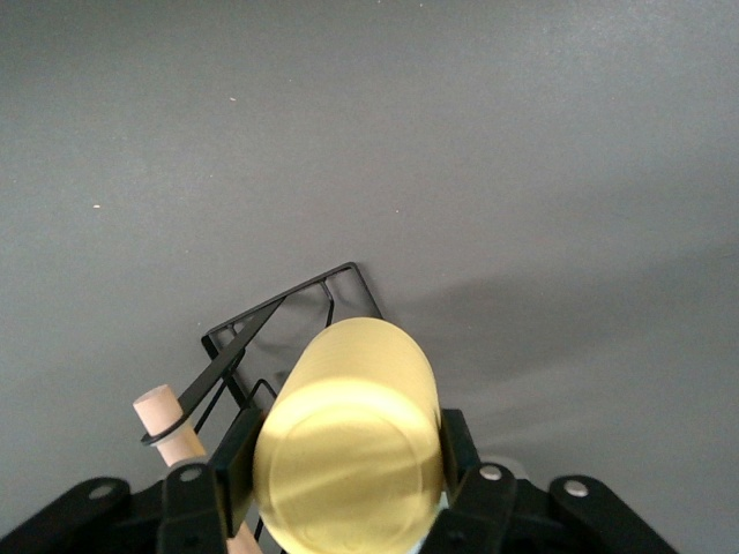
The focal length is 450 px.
The distance from the camera to the surface at (217, 215) is 32.7cm.
The surface at (670, 263) lies at a distance from the surface at (465, 162) of about 16.7cm.
Of the two, the surface at (389, 70) and the surface at (204, 479), the farther is the surface at (389, 70).
The surface at (386, 317) appears at a camera distance of 34.0cm.
As far as I can tell, the surface at (17, 464) is 38.1cm from the camera.
A string stretched from the surface at (217, 215) to the surface at (204, 479) would measure 24.6cm.
